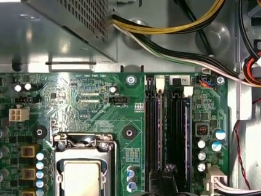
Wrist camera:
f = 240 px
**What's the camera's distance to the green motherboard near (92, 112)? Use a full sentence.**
The distance from the camera to the green motherboard near (92, 112) comes out to 8.0 inches.

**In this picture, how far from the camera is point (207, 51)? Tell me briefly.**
In camera coordinates, point (207, 51) has a depth of 7.9 inches.

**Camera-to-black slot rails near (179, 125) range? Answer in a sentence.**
Seen from the camera, the black slot rails near (179, 125) lie at a depth of 7.4 inches.

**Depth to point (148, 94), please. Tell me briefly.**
The depth at point (148, 94) is 7.7 inches.

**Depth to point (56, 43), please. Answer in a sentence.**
From where the picture was taken, point (56, 43) is about 4.7 inches away.

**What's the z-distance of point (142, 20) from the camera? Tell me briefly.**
Along the camera's viewing axis, point (142, 20) is 8.2 inches out.

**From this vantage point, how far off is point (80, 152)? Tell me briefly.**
The depth at point (80, 152) is 7.9 inches.

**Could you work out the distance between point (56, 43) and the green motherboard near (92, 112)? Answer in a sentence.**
distance from point (56, 43) to the green motherboard near (92, 112) is roughly 3.7 inches

